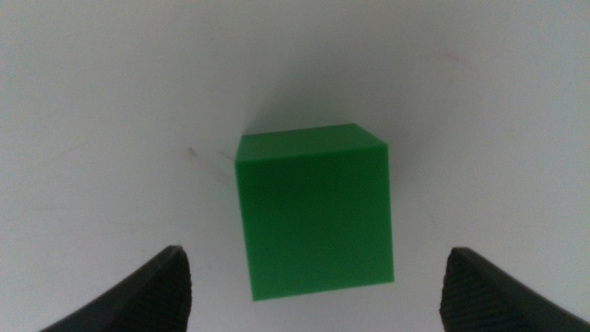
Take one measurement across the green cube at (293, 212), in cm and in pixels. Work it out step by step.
Actual size ≈ 4.7 cm
Edges: (242, 218), (389, 201)
Apparent size = √((389 − 242)² + (218 − 201)²) = 148 px
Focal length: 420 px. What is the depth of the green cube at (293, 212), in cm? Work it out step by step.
Depth = focal length × actual size / apparent size = 420 × 4.7 / 148 = 13.3 cm
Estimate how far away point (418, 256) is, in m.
0.192
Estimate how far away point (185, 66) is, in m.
0.167
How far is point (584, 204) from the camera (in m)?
0.192
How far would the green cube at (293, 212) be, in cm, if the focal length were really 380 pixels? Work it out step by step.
Depth = focal length × actual size / apparent size = 380 × 4.7 / 148 = 12.1 cm
